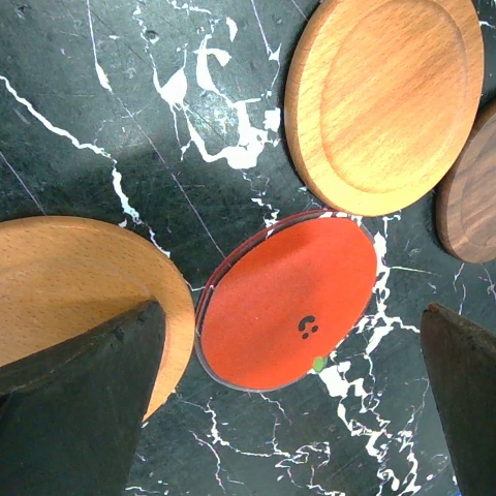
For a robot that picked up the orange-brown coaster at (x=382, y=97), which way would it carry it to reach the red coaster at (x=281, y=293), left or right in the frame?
Left

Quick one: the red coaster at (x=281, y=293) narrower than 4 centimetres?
No

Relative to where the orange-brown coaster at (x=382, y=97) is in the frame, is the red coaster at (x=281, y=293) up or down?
Down

